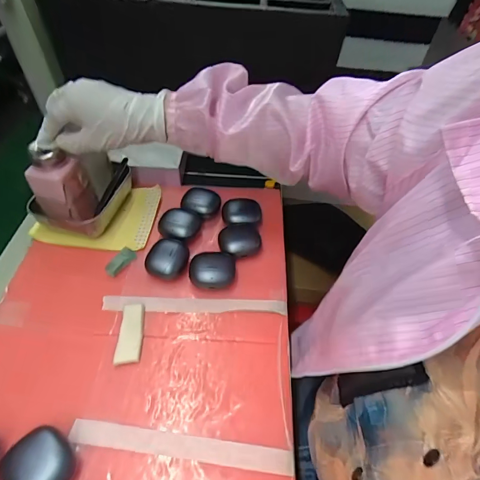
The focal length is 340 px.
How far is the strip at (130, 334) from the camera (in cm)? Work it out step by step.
Edge pixels: (136, 303), (125, 364)
Real span ≈ 6.9 cm
Span in pixels = √((136 - 125)² + (364 - 303)²) = 62 px
Depth = focal length × real span / span in pixels = 340 × 6.9 / 62 = 37.8 cm
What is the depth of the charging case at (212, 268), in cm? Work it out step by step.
Edge pixels: (188, 270), (235, 270)
Real span ≈ 6.0 cm
Span in pixels = 235 - 188 = 47 px
Depth = focal length × real span / span in pixels = 340 × 6.0 / 47 = 43.4 cm
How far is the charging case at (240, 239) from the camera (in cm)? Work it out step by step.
Edge pixels: (217, 241), (261, 241)
Real span ≈ 6.0 cm
Span in pixels = 261 - 217 = 44 px
Depth = focal length × real span / span in pixels = 340 × 6.0 / 44 = 46.4 cm
